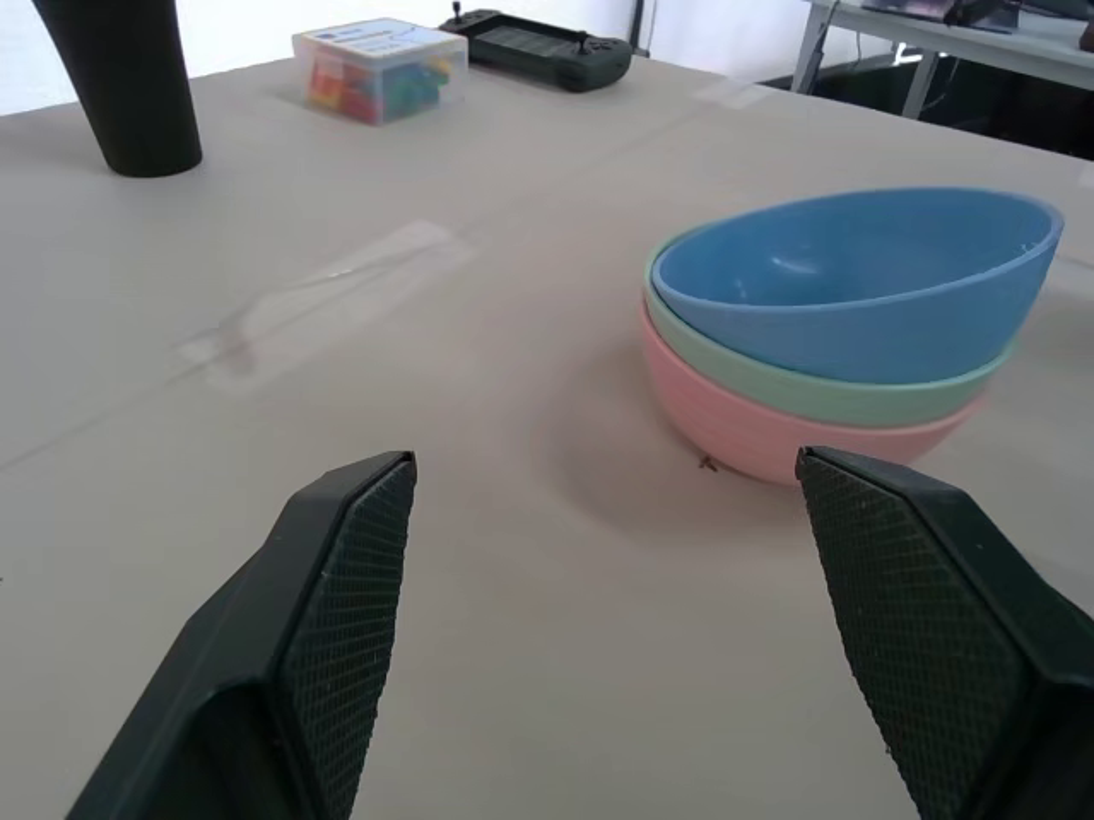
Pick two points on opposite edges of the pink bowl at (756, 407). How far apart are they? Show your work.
Physical span ≈ 9.7 cm
Edge pixels: (652, 379), (924, 452)
Span in pixels = √((924 - 652)² + (452 - 379)²) = 282 px
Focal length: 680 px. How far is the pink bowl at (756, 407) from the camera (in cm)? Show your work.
Depth = focal length · physical span / span in pixels = 680 · 9.7 / 282 = 23.4 cm
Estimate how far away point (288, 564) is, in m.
0.067
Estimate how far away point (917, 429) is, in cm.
21.8
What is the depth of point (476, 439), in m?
0.281
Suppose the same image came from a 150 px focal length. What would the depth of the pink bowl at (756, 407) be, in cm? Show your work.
Depth = focal length · physical span / span in pixels = 150 · 9.7 / 282 = 5.2 cm
